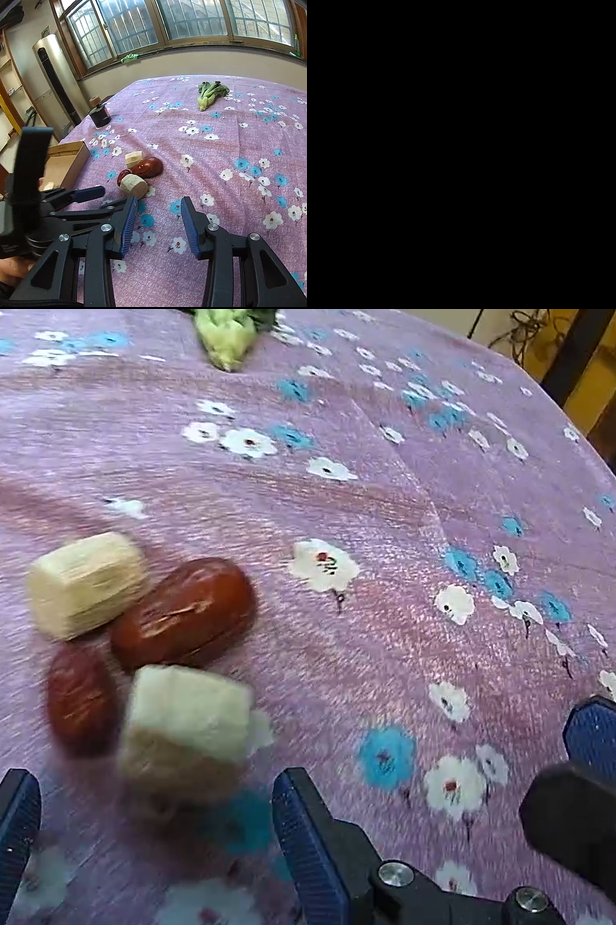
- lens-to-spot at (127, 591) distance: 138 millimeters
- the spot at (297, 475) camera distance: 224 millimeters
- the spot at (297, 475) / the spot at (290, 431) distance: 50 millimeters
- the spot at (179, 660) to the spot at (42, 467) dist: 113 millimeters
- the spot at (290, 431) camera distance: 258 millimeters
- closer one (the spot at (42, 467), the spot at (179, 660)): the spot at (179, 660)
